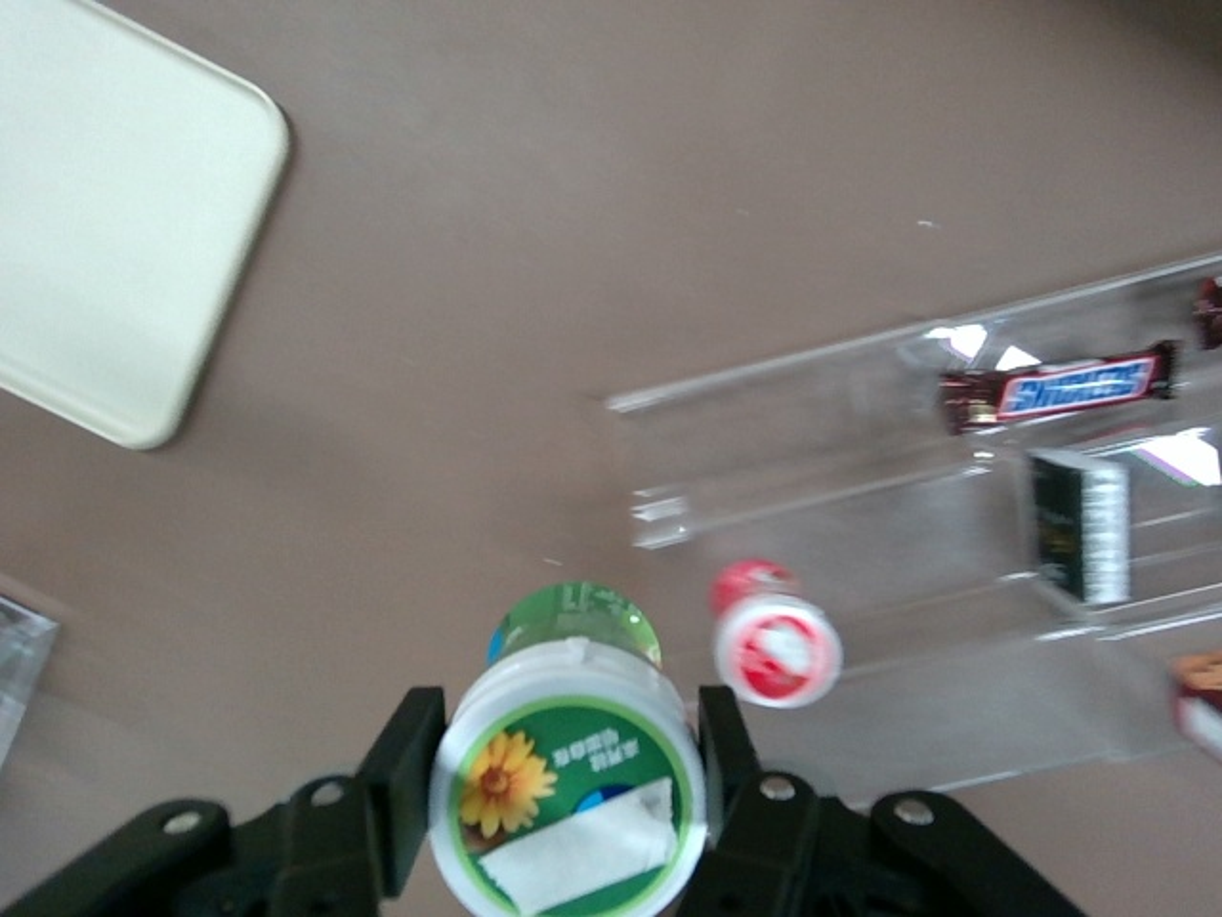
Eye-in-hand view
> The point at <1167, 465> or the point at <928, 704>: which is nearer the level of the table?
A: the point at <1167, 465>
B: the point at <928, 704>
A
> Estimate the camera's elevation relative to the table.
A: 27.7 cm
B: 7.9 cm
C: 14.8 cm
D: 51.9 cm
D
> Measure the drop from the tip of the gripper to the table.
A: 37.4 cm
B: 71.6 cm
A
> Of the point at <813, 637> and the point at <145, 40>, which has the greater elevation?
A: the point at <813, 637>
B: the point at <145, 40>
A
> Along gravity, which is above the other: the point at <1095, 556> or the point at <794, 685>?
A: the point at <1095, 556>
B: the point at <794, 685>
B
